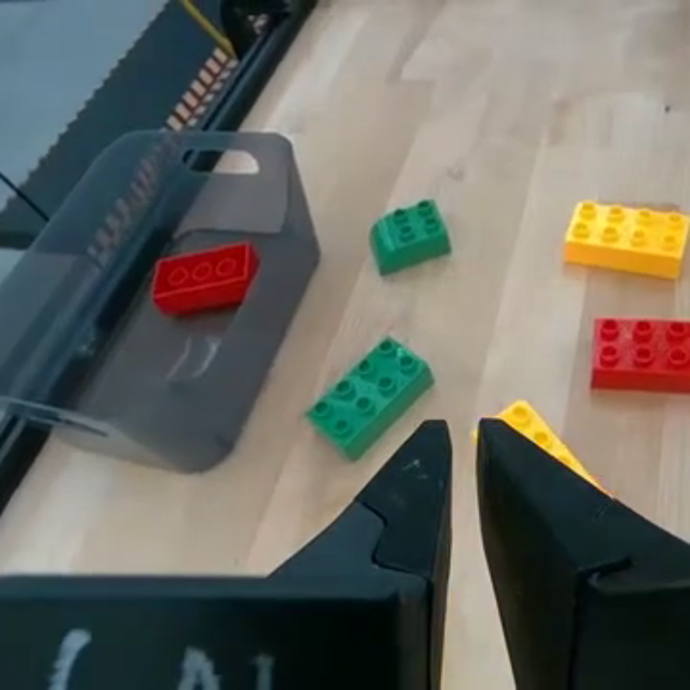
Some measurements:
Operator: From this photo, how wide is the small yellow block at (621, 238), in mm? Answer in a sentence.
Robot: The real-world width of the small yellow block at (621, 238) is close to 35 mm.
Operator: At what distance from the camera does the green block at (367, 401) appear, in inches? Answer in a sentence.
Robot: From the viewpoint of this photo, the green block at (367, 401) is 12.7 in away.
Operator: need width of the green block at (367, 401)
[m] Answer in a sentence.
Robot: To fit around the green block at (367, 401), the fingers should spread 0.034 m.
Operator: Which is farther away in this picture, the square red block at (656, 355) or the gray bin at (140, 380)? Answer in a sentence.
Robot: Between the gray bin at (140, 380) and the square red block at (656, 355), the one that lies farther from the camera is the gray bin.
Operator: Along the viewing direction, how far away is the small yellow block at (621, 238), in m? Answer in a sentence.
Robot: The camera sees the small yellow block at (621, 238) at a depth of 0.348 m.
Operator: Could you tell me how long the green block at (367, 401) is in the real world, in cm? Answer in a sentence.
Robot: At full length, the green block at (367, 401) measures close to 6.3 cm.
